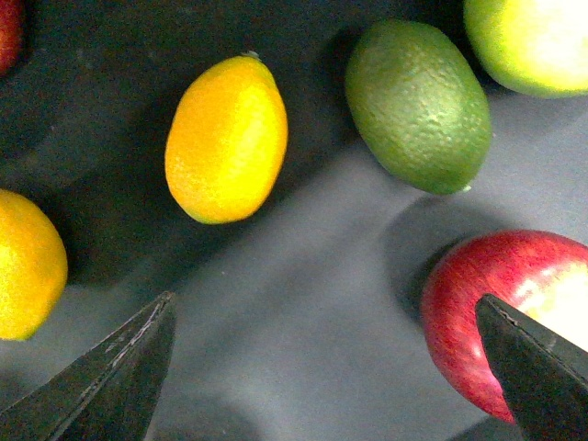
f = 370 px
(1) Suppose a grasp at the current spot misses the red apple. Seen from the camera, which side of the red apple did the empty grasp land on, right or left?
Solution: Left
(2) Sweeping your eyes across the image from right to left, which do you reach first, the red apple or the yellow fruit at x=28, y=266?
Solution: The red apple
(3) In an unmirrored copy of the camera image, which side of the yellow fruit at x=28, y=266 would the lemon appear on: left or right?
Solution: Right
